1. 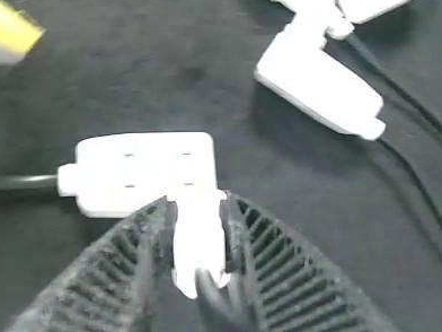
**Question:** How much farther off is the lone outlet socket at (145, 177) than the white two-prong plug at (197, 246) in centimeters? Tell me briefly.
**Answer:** Just about 7.0 centimeters.

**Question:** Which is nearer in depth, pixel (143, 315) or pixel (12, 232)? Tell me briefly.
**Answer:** Pixel (143, 315), by the look of it.

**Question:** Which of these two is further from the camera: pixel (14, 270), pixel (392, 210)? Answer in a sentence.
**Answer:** The more distant is pixel (392, 210).

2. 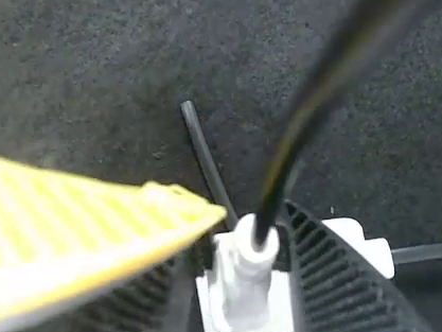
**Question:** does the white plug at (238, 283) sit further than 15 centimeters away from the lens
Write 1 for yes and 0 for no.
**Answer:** 0

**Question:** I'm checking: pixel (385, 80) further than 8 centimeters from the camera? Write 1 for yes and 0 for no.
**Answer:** 1

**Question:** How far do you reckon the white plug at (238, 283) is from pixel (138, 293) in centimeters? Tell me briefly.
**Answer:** Best guess: 3.0 centimeters.

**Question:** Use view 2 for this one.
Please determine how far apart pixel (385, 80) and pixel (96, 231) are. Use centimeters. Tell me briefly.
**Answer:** Close to 13.3 centimeters.

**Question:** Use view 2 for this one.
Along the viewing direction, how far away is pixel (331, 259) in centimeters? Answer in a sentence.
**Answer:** That's 10.4 centimeters.

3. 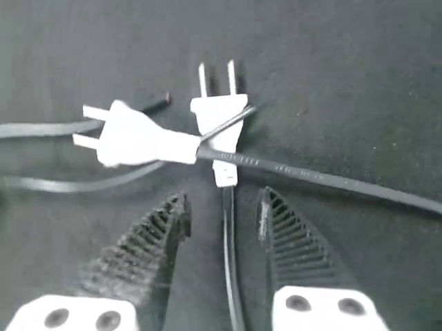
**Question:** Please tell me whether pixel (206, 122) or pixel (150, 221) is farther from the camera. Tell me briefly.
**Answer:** pixel (206, 122)

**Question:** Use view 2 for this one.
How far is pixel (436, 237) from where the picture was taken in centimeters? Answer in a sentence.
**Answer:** I'd estimate 15.5 centimeters.

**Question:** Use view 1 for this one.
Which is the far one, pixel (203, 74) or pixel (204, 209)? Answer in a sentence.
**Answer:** I'd go with pixel (203, 74).

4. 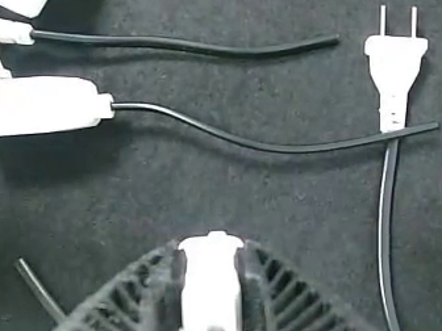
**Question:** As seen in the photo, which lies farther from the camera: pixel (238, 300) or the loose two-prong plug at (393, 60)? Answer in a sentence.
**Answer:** The loose two-prong plug at (393, 60), it's more distant.

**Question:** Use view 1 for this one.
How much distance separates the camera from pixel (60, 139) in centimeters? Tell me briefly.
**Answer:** 20.9 centimeters, roughly.

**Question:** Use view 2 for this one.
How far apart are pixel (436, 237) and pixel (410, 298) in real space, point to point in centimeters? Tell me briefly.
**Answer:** ~2.2 centimeters

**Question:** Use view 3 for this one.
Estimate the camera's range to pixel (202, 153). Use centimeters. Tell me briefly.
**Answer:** Maybe 13.5 centimeters.

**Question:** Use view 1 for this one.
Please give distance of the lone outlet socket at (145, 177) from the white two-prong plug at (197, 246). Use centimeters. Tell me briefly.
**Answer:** Straight line: 7.5 centimeters.

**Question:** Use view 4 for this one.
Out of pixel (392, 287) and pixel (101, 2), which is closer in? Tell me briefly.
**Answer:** Going with pixel (392, 287).

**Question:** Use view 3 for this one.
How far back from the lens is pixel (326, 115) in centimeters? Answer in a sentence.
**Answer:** It's about 14.0 centimeters away.

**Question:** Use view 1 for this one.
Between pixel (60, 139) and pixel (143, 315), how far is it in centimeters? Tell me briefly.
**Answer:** Estimated: 13.0 centimeters.

